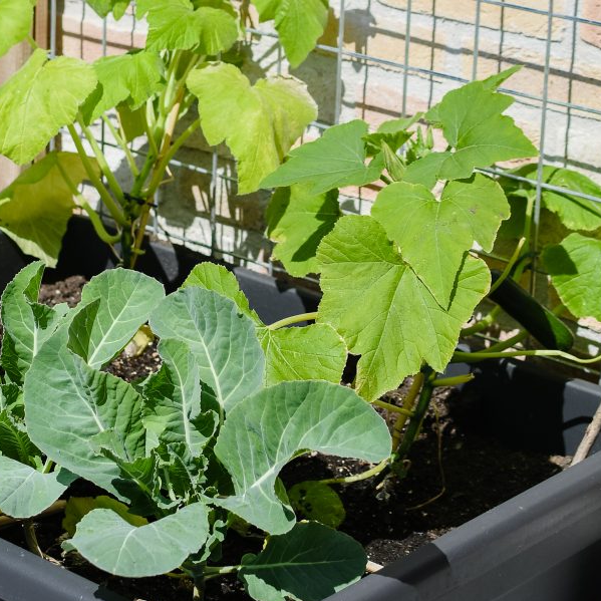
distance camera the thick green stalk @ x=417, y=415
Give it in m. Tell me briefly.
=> 1.73 m or so.
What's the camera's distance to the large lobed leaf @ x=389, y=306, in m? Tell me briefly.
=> 1.60 m or so.
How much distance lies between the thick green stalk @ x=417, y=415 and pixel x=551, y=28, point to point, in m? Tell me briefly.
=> ~0.38 m
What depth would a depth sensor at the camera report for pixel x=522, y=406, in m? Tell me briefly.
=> 1.80 m, roughly.
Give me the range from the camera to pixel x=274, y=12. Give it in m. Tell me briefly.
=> I'd say 1.86 m.
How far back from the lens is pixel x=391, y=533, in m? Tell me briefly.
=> It's 1.67 m away.
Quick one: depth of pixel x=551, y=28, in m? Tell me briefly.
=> Looks like 1.77 m.
